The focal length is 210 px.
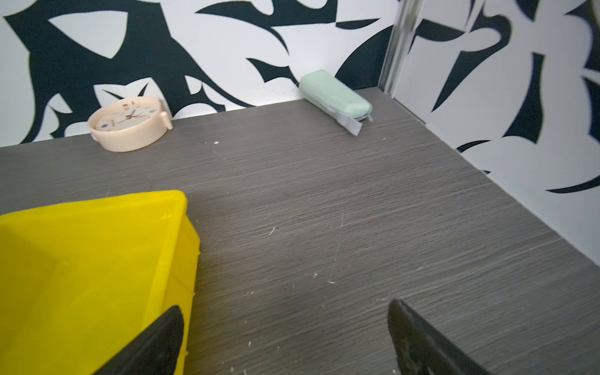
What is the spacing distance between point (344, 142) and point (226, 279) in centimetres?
27.6

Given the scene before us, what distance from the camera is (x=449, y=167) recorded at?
0.327 metres

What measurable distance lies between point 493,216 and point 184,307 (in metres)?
0.366

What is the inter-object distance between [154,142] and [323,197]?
333 millimetres

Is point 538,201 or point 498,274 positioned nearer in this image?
point 498,274

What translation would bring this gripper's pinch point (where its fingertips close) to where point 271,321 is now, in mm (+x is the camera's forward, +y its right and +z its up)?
(104, -16, -68)

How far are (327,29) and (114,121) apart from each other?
1.466 ft

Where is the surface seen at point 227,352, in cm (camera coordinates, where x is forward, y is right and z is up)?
(18.4, -5.5, -13.5)

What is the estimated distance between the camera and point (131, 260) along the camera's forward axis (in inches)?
9.37

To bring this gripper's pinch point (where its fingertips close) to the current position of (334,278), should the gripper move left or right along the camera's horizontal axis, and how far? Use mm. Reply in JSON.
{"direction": "right", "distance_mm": 48}

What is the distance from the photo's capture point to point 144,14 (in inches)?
14.05

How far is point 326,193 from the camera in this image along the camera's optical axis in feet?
0.970

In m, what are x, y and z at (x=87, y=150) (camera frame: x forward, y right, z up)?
(0.398, -0.385, 0.067)

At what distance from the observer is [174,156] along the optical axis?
368mm

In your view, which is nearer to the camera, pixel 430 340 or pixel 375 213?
pixel 430 340

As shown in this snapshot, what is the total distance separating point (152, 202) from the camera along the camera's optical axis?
19.9 cm

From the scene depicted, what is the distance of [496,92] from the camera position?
0.331 metres

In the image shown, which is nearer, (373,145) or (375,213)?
(375,213)

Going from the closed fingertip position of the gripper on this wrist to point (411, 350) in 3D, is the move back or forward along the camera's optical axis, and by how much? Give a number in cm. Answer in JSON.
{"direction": "back", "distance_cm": 1.7}

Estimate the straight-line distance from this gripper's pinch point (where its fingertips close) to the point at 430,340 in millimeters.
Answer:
54

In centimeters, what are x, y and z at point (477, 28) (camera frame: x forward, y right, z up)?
(33.9, 30.3, 24.0)

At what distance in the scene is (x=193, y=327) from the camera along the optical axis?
0.197 meters

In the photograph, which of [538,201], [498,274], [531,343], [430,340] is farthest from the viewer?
[538,201]

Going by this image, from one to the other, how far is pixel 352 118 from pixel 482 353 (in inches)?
12.39

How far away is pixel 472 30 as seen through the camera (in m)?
0.345

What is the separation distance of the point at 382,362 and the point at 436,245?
13.6 centimetres

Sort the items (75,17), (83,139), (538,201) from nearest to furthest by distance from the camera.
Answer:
(538,201)
(75,17)
(83,139)
